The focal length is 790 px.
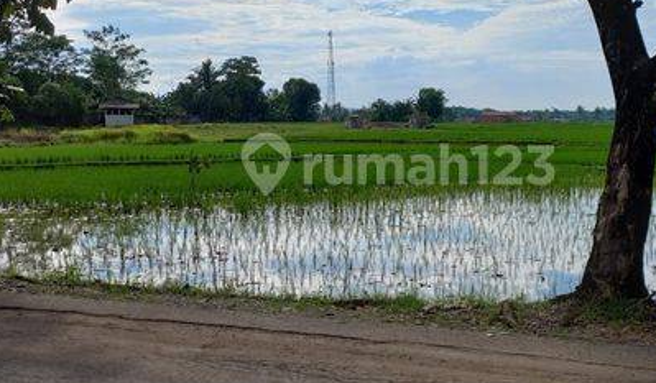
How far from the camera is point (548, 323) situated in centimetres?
629

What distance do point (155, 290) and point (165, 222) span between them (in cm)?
570

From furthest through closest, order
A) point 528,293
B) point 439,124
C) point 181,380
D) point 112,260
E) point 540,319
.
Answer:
point 439,124
point 112,260
point 528,293
point 540,319
point 181,380

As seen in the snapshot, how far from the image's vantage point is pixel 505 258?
1033 cm

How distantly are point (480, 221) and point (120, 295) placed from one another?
7.40 m

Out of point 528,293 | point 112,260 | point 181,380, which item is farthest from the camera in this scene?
point 112,260

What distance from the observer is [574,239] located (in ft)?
38.1

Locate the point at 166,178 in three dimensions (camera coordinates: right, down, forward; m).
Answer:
(-3.88, -0.33, 19.67)

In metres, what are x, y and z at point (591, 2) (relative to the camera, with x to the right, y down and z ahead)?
(2.36, -1.70, 6.88)

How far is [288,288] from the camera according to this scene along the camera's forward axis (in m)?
8.70

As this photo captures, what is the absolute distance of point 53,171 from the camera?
21.7m

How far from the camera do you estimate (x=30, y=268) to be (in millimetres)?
9728

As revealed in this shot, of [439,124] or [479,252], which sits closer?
[479,252]

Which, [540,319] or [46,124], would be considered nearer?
[540,319]

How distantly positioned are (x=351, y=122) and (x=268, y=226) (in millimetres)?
47066

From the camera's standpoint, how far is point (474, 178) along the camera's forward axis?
2055 centimetres

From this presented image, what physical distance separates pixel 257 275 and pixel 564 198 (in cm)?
912

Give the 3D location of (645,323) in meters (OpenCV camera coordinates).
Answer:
(2.53, 1.05, 6.15)

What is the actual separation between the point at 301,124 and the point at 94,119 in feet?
53.2

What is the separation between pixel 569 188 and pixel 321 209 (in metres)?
6.65

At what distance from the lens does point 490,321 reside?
6.36 meters

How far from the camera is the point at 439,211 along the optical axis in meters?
14.8

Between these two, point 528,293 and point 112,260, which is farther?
point 112,260
